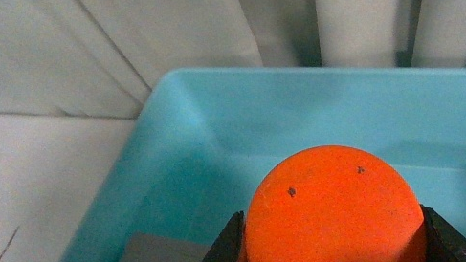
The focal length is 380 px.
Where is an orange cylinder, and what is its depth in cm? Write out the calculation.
Location: (334, 237)
Opposite edges: (246, 220), (425, 259)
Size in pixels = √((425 - 246)² + (259 - 220)²) = 183 px
Actual size ≈ 4.3 cm
Distance from the camera = focal length × actual size / size in pixels = 380 × 4.3 / 183 = 8.9 cm
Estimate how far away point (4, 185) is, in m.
0.387
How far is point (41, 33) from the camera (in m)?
0.299
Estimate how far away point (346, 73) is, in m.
0.250
